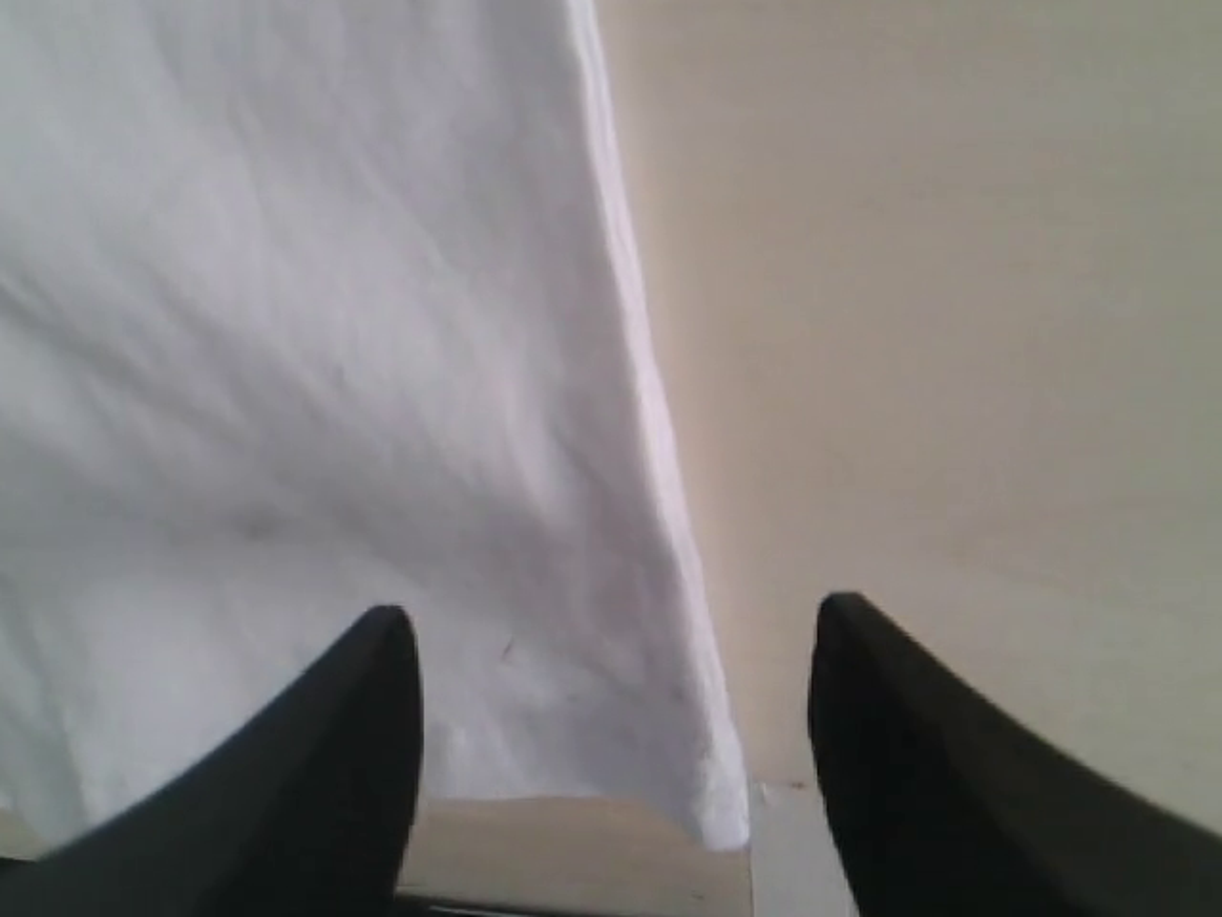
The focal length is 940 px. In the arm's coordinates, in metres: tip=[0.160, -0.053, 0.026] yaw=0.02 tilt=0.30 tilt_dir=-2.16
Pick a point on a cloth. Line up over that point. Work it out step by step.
Cloth: pixel (329, 363)
Spot straight below the gripper: (656, 506)
Gap right in the picture ≈ -0.052 m
Gap up in the picture ≈ 0.021 m
Picture right, in the arm's axes = (cos(yaw), sin(yaw)) = (cos(0.02), sin(0.02)) = (1.000, 0.020)
Picture up, in the arm's axes = (-sin(yaw), cos(yaw)) = (-0.020, 1.000)
Move = gap right · picture right + gap up · picture up = -0.052 · (1.000, 0.020) + 0.021 · (-0.020, 1.000) = (-0.052, 0.020) m
Goal = tip + move = (0.160, -0.053) + (-0.052, 0.020) = (0.108, -0.033) m
Length of the move = √((-0.052)² + 0.020²) = 0.056 m
Already lined up (within 0.02 m)? 0.056 ≥ 0.02, so no
